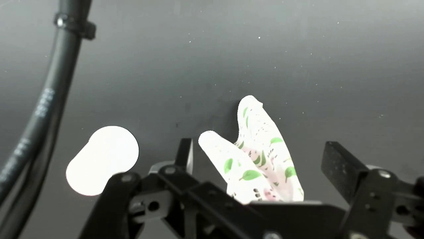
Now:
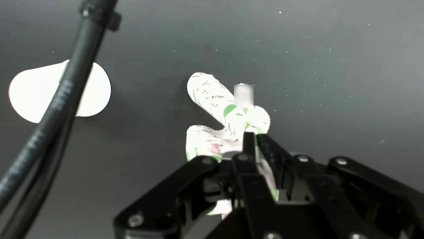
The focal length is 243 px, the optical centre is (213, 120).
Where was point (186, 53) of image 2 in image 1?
[191, 95]
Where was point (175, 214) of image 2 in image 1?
on the gripper
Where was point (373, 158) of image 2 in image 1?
[379, 132]
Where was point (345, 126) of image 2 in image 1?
[345, 113]
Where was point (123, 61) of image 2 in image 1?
[141, 118]
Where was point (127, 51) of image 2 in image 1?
[143, 109]
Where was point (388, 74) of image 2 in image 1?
[368, 57]
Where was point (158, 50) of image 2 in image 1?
[167, 100]
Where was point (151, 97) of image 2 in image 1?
[173, 140]
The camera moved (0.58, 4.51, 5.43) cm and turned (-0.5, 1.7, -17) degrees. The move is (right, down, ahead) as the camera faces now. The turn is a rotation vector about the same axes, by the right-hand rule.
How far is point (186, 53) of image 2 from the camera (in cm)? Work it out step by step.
Match in image 1: (191, 95)
Lens distortion: small
With the camera's turn undone = (191, 95) rotated by (0.5, -1.7, 17) degrees = (192, 86)
Parallax in y = 86 − 53 = 33 px
Pixels from centre = 86 − 120 = -34 px
Depth = (focal length × move down − pixels from centre × move ahead) ÷ parallax = (243 × 4.51 − (-34) × 5.43) ÷ 33 = (1095.93 − (-184.62)) ÷ 33 = 1280.55 ÷ 33 = 38.8 cm
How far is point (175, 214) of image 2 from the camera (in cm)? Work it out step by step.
Match in image 1: it moves with the camera, so can't triangulate
Depth by eye ≈ 9.1 cm
